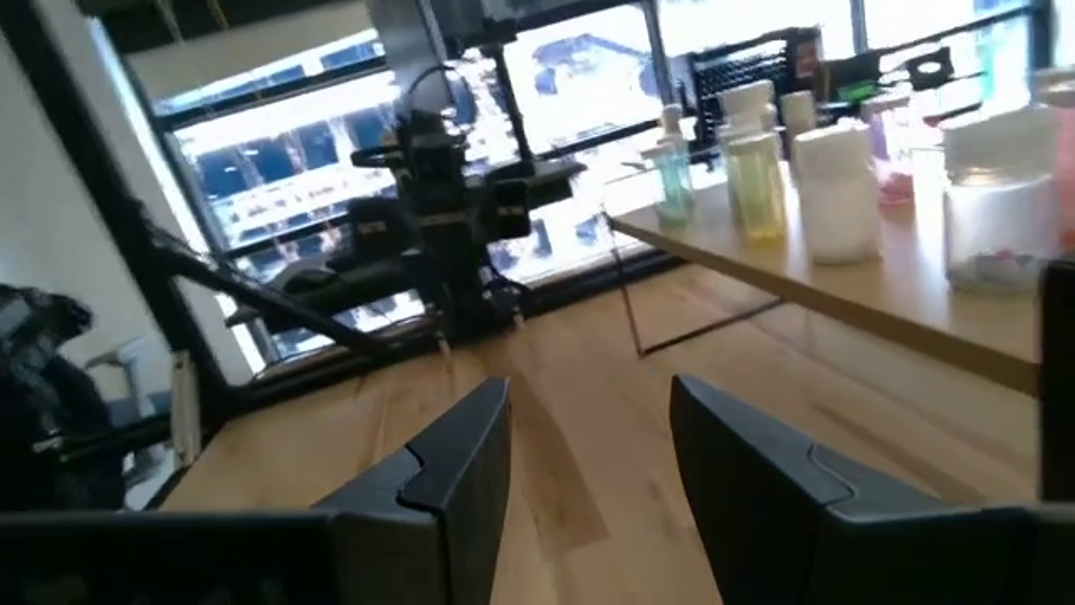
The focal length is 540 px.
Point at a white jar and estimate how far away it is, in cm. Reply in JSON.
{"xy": [837, 182], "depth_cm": 25.0}
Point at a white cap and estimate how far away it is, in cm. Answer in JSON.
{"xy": [1005, 140], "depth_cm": 18.3}
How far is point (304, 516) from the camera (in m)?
0.035
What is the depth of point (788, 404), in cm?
42.2
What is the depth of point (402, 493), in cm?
6.1
